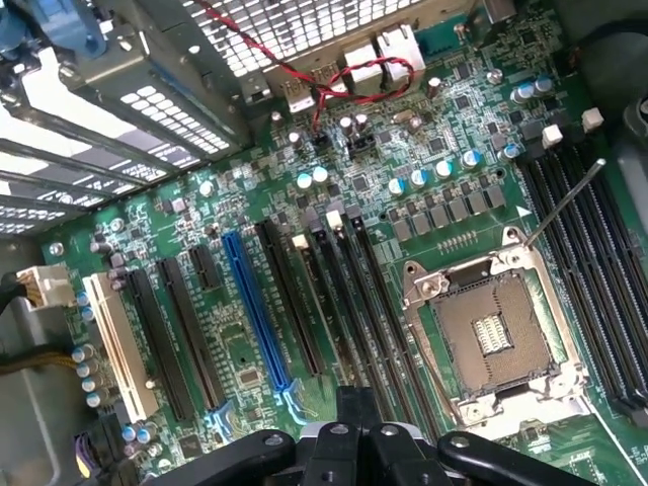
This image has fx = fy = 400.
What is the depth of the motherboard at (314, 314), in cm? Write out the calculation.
True size ~ 31.9 cm
Edges: (83, 379), (640, 225)
Size in pixels = sqrt((640 - 83)**2 + (379 - 225)**2) = 578 px
Distance = focal length * true size / size in pixels = 400 * 31.9 / 578 = 22.1 cm
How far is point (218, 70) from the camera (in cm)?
17.7
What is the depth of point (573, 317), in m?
0.211
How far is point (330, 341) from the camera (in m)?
0.221
